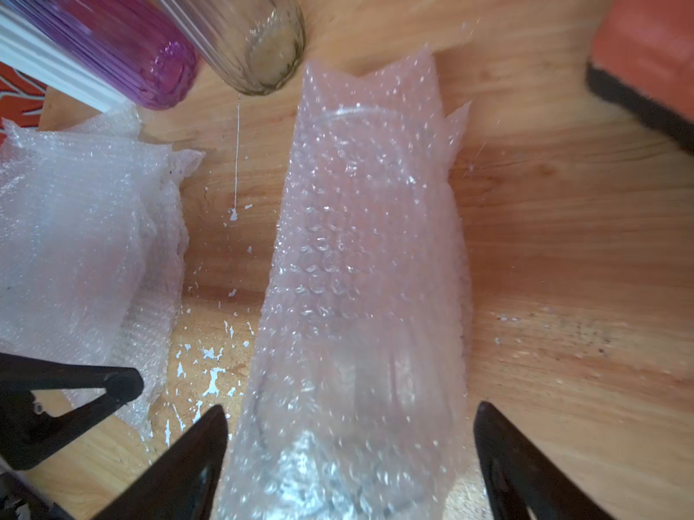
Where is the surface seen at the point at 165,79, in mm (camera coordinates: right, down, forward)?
(-229, -213, 368)

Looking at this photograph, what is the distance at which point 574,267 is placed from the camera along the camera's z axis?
178 mm

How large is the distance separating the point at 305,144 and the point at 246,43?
17.3 centimetres

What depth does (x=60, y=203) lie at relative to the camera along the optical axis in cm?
45.3

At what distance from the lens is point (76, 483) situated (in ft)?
1.201

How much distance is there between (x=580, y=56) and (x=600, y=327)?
0.167 m

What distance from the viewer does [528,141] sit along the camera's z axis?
19.8 centimetres

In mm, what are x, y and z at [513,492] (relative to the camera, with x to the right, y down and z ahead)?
(46, 60, 81)

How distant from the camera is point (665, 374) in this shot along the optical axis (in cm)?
15.5

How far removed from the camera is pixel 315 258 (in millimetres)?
157

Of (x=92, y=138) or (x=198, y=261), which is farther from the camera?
(x=92, y=138)

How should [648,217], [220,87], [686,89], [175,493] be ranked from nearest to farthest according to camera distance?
[175,493] → [686,89] → [648,217] → [220,87]

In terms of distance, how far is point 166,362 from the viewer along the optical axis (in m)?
0.325

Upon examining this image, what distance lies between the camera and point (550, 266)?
0.602ft

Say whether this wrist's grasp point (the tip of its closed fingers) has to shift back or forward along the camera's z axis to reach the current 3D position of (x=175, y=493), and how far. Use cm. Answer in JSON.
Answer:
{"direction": "back", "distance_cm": 2.6}

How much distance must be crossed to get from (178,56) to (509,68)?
381 mm

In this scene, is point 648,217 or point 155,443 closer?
point 648,217

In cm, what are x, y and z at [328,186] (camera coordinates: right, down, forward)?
(-1.0, -3.9, 16.4)

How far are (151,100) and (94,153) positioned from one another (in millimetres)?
138

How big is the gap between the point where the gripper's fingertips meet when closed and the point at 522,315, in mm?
144

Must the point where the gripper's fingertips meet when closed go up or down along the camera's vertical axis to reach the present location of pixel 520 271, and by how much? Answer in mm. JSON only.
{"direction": "up", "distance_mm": 42}

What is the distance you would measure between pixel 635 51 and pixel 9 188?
789 millimetres

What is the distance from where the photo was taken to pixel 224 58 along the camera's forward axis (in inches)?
10.68

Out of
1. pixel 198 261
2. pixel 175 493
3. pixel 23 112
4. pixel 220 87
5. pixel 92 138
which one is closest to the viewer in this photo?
pixel 175 493

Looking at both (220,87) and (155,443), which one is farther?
(220,87)

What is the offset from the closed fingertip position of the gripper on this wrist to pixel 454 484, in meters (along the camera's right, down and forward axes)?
(0.068, 0.087, 0.095)
